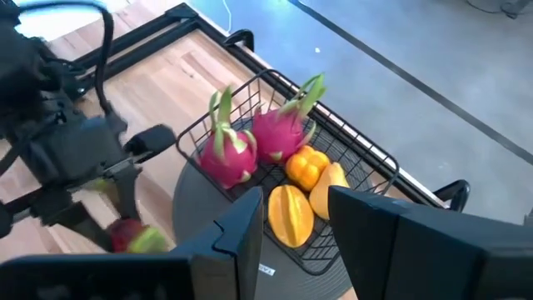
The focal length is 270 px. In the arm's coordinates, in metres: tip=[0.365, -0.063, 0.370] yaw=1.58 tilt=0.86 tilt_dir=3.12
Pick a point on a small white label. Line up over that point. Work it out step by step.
Small white label: pixel (269, 271)
Spot straight below the gripper: (269, 272)
Error right in the picture ≈ 0.000 m
Error up in the picture ≈ 0.001 m
Picture right, in the arm's axes = (cos(yaw), sin(yaw)) = (cos(1.58), sin(1.58)) = (-0.009, 1.000)
Picture up, in the arm's axes = (-sin(yaw), cos(yaw)) = (-1.000, -0.009)
Move = error right * picture right + error up * picture up = 0.000 * (-0.009, 1.000) + 0.001 * (-1.000, -0.009) = (-0.001, 0.000) m
Target = tip + move = (0.365, -0.063) + (-0.001, 0.000) = (0.364, -0.063) m
Length of the move = sqrt((-0.001)^2 + 0.000^2) = 0.001 m
Lined up before moving (within 0.02 m)? 0.001 < 0.02, so yes
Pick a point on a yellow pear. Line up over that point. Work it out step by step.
Yellow pear: pixel (331, 177)
Spot straight below the gripper: (269, 272)
Error right in the picture ≈ 0.099 m
Error up in the picture ≈ 0.136 m
Picture right, in the arm's axes = (cos(yaw), sin(yaw)) = (cos(1.58), sin(1.58)) = (-0.009, 1.000)
Picture up, in the arm's axes = (-sin(yaw), cos(yaw)) = (-1.000, -0.009)
Move = error right * picture right + error up * picture up = 0.099 * (-0.009, 1.000) + 0.136 * (-1.000, -0.009) = (-0.137, 0.098) m
Target = tip + move = (0.365, -0.063) + (-0.137, 0.098) = (0.228, 0.035) m
Length of the move = sqrt((-0.137)^2 + 0.098^2) = 0.168 m
Lined up before moving (within 0.02 m)? 0.168 >= 0.02, so no
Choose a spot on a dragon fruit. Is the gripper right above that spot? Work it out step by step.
Dragon fruit: pixel (228, 157)
Spot straight below the gripper: (269, 272)
Error right in the picture ≈ -0.066 m
Error up in the picture ≈ 0.149 m
Picture right, in the arm's axes = (cos(yaw), sin(yaw)) = (cos(1.58), sin(1.58)) = (-0.009, 1.000)
Picture up, in the arm's axes = (-sin(yaw), cos(yaw)) = (-1.000, -0.009)
Move = error right * picture right + error up * picture up = -0.066 * (-0.009, 1.000) + 0.149 * (-1.000, -0.009) = (-0.148, -0.067) m
Target = tip + move = (0.365, -0.063) + (-0.148, -0.067) = (0.217, -0.130) m
Length of the move = sqrt((-0.148)^2 + (-0.067)^2) = 0.162 m
Lined up (within 0.02 m)? 0.162 >= 0.02, so no
